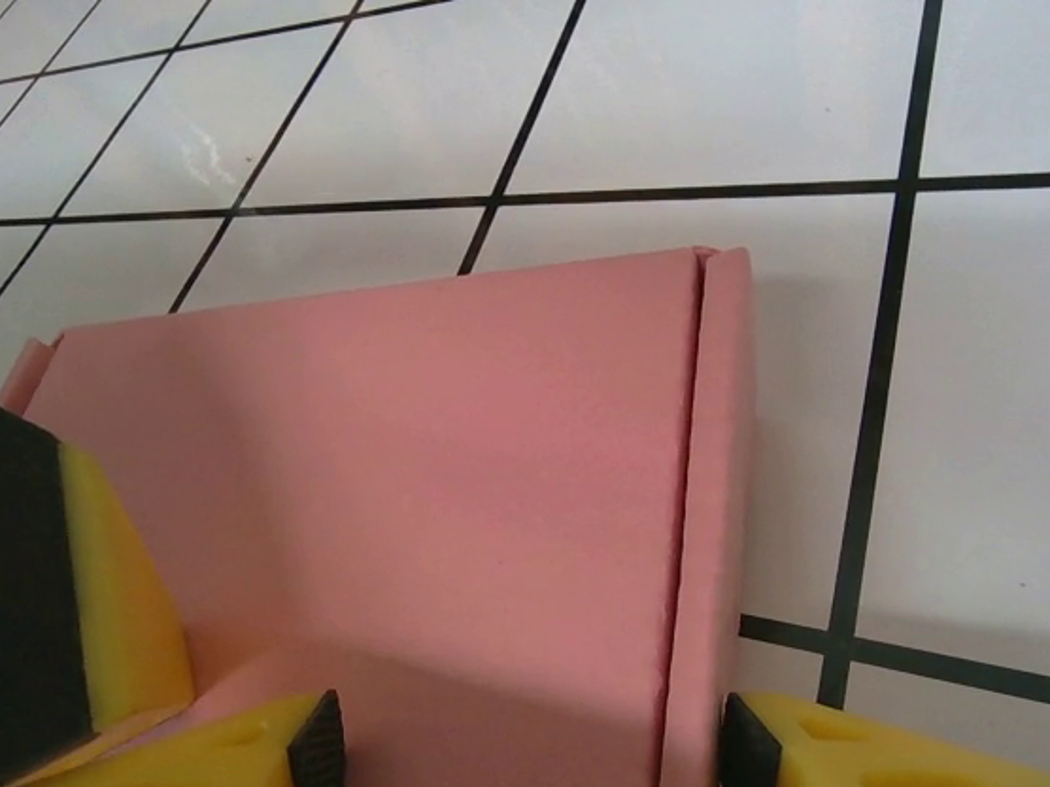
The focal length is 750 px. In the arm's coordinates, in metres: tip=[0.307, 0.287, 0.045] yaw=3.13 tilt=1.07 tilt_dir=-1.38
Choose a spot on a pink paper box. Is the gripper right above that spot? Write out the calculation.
Pink paper box: at (442, 472)
Where the gripper would land: (533, 736)
Gap right in the picture ≈ -0.010 m
Gap up in the picture ≈ 0.038 m
Picture right, in the arm's axes = (cos(yaw), sin(yaw)) = (cos(3.13), sin(3.13)) = (-1.000, 0.012)
Picture up, in the arm's axes = (-sin(yaw), cos(yaw)) = (-0.012, -1.000)
Move = gap right × picture right + gap up × picture up = -0.010 × (-1.000, 0.012) + 0.038 × (-0.012, -1.000) = (0.010, -0.038) m
Target = tip + move = (0.307, 0.287) + (0.010, -0.038) = (0.317, 0.249) m
Length of the move = √(0.010² + (-0.038)²) = 0.039 m
Lined up (within 0.02 m)? 0.039 ≥ 0.02, so no
